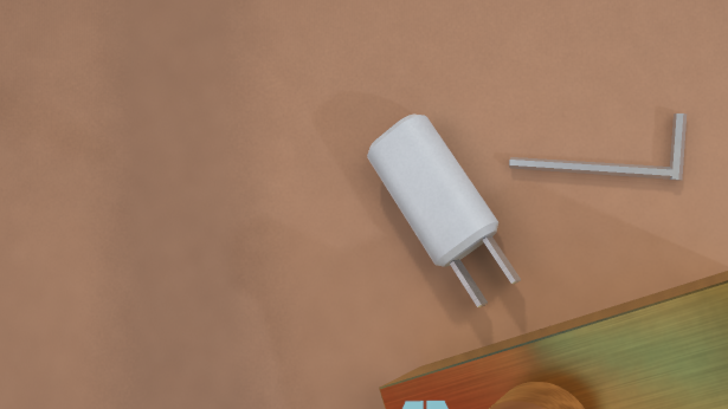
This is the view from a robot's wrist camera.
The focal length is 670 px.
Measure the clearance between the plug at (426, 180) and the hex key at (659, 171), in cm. 1.2
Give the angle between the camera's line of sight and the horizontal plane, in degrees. 62
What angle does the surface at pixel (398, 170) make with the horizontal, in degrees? 2
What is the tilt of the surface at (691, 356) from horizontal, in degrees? 0
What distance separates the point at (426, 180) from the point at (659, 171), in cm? 6.7
